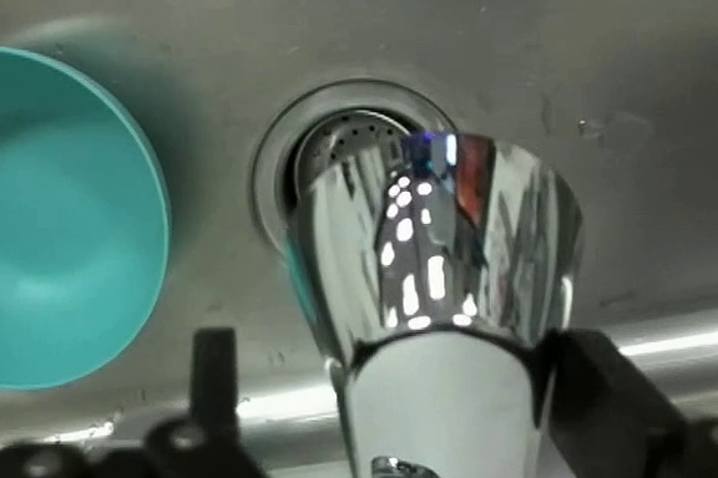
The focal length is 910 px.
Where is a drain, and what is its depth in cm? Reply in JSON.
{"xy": [358, 113], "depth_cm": 46.5}
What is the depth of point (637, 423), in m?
0.13
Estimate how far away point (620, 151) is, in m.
0.45
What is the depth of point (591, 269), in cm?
46.7
